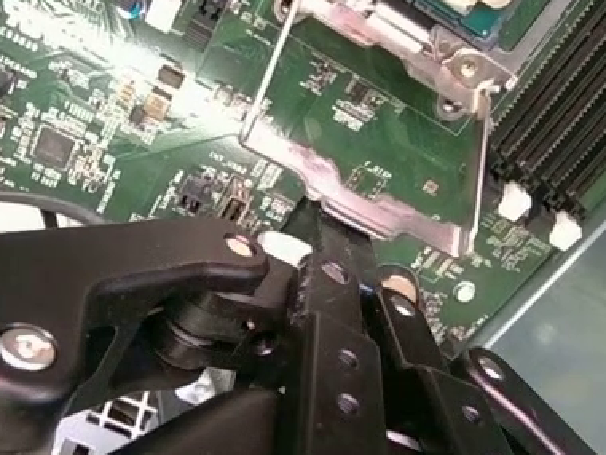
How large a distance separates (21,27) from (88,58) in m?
0.020

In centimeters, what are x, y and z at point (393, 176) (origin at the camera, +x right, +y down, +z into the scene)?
(2.9, -1.6, 20.6)

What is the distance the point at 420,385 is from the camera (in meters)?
0.099

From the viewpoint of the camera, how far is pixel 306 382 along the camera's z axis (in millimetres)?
82

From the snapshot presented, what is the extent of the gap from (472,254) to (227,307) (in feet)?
0.441

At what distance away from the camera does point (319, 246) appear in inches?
5.40

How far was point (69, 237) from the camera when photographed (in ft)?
0.300

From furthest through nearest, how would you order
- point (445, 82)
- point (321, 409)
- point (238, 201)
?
point (238, 201), point (445, 82), point (321, 409)

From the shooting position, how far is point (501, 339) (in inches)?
8.94

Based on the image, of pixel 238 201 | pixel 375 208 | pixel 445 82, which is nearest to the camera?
pixel 375 208

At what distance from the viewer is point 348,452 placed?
7.2 cm

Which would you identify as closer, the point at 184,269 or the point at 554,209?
the point at 184,269

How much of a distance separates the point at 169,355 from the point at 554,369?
0.501 feet

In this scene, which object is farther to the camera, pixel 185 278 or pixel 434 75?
pixel 434 75

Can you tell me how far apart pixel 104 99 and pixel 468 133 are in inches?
4.39

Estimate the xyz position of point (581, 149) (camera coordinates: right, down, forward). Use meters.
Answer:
(0.085, -0.024, 0.197)

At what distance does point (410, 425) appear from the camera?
0.316 ft

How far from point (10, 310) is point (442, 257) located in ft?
0.560

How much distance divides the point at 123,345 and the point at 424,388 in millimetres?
48

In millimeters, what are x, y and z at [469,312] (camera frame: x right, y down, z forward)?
(61, 31, 233)

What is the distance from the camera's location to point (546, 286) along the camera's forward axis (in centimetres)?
21.8

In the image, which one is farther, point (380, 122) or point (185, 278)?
point (380, 122)

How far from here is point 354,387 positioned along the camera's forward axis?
0.086 metres
